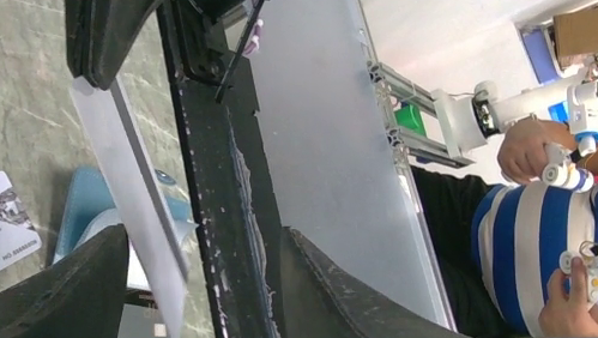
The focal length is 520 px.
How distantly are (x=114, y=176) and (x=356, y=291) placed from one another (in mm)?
86

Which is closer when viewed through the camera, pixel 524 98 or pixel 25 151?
pixel 25 151

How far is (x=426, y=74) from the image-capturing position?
101.37 inches

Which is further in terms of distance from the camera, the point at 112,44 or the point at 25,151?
the point at 25,151

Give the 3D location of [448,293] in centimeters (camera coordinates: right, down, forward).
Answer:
(27.0, 22.9, 99.7)

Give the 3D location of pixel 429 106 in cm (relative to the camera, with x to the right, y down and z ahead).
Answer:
(26.3, -12.9, 111.8)

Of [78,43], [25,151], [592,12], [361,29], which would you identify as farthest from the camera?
[592,12]

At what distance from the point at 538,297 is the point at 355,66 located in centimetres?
59.9

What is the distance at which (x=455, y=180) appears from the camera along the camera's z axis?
1.267m

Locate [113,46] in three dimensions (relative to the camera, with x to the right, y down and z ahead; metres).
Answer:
(-0.052, -0.035, 0.140)

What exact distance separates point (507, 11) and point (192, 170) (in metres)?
2.065

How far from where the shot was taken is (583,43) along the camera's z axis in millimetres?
2277

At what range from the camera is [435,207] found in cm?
119.3

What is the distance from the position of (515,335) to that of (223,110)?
0.902 meters

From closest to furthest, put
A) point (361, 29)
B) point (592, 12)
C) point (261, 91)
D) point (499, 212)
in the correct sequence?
point (261, 91) < point (361, 29) < point (499, 212) < point (592, 12)

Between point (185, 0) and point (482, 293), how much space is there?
895mm

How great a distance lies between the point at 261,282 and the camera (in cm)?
47.9

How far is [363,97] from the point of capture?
876mm

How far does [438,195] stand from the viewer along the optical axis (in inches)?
47.98

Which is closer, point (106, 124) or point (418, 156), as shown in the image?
point (106, 124)

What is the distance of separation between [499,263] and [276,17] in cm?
73.1

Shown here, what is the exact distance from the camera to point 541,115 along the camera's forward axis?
3.634 ft

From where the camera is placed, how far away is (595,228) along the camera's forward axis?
1.121 meters
